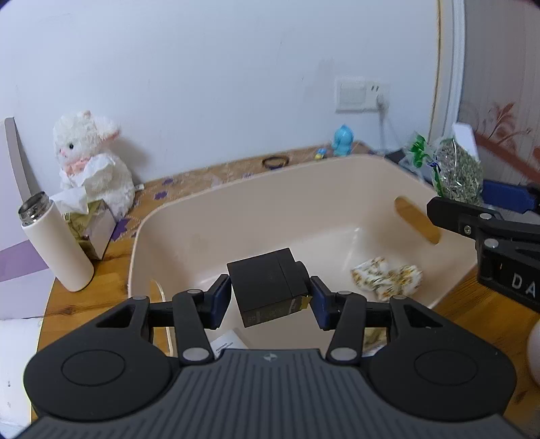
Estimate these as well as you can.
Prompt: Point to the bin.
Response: column 236, row 216

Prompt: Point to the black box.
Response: column 268, row 285

